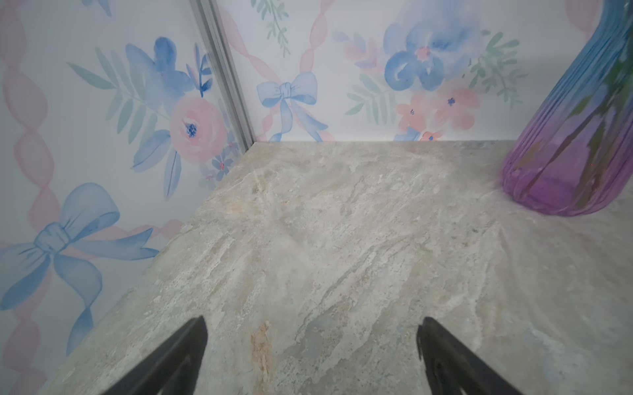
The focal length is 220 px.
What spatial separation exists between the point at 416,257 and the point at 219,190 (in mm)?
340

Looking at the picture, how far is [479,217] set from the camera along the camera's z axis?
285 mm

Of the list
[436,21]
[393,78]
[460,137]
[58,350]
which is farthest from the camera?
[460,137]

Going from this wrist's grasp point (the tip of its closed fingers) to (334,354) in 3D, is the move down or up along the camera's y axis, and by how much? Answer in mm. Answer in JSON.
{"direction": "down", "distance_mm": 75}

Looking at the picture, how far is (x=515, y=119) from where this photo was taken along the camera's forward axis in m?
0.408

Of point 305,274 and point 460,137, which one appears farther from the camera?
point 460,137

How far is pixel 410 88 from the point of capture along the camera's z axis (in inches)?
16.67

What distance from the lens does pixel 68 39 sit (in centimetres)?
25.3

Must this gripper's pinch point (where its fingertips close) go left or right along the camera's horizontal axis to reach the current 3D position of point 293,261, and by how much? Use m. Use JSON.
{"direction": "left", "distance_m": 0.022}

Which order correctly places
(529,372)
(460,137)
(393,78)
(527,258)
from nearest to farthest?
(529,372), (527,258), (393,78), (460,137)

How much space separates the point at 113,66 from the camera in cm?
29.8

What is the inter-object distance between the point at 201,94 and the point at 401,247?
0.451 metres

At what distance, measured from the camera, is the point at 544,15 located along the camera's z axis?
1.068 feet

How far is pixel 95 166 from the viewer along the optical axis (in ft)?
0.929

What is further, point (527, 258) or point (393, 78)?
point (393, 78)

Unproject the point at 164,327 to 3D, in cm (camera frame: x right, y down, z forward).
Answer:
(-15.6, 12.4, 23.5)

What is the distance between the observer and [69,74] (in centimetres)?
25.5

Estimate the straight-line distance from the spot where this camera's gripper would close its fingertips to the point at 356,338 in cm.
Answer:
13.5

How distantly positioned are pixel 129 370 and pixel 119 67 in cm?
34.8

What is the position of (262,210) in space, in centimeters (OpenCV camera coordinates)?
(-7.7, 1.2, 35.4)

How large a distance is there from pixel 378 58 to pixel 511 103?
248 mm

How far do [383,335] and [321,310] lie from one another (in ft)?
0.201

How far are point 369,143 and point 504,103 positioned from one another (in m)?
0.241

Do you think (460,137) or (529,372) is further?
(460,137)

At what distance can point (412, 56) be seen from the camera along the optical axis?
394 millimetres

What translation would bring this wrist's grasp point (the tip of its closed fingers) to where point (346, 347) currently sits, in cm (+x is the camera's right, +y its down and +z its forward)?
(3.3, 7.1, 10.5)

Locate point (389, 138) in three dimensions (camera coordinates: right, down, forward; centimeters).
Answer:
(17.1, -13.1, 48.7)
